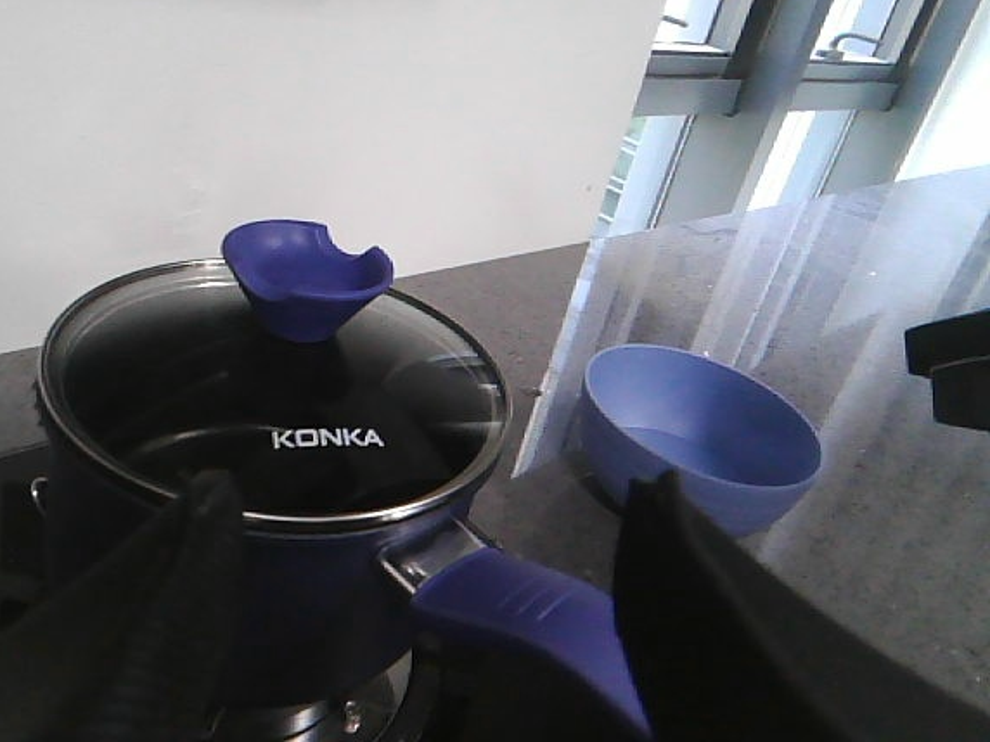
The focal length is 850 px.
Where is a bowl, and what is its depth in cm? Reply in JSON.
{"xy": [662, 409], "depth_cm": 57.7}
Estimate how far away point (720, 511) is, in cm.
46.0
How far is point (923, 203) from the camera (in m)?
1.38
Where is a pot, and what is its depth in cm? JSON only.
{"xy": [357, 440], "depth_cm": 27.2}
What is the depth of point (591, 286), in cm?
80.7
